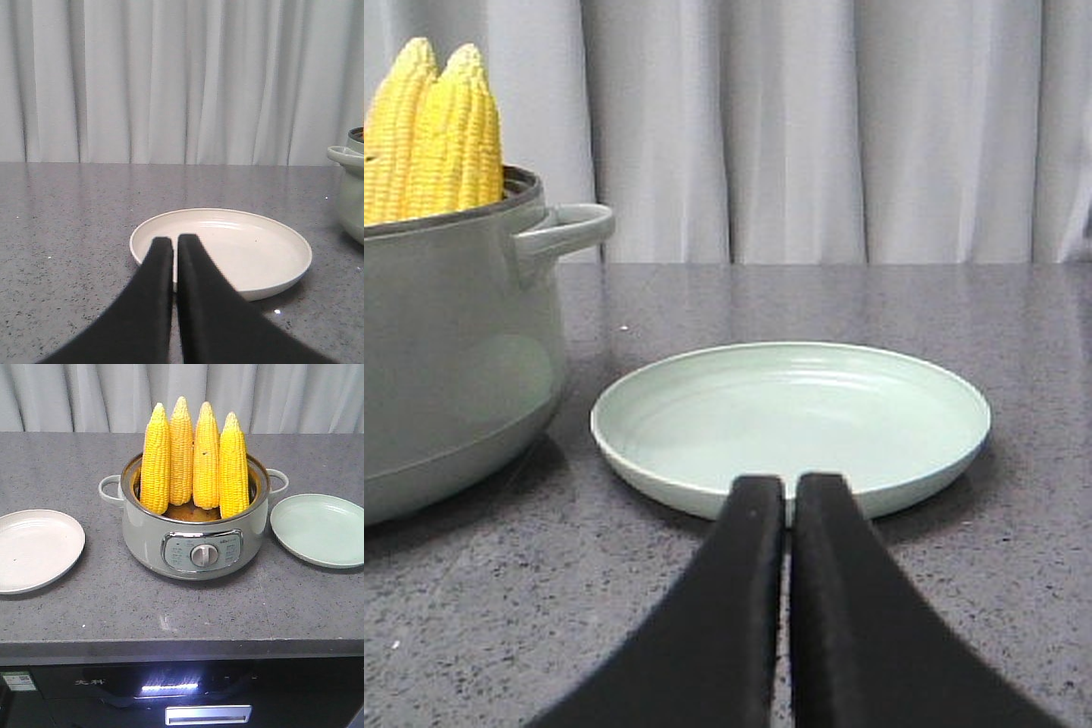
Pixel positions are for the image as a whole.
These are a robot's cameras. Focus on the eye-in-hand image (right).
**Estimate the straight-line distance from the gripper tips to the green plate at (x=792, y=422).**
37.2 cm

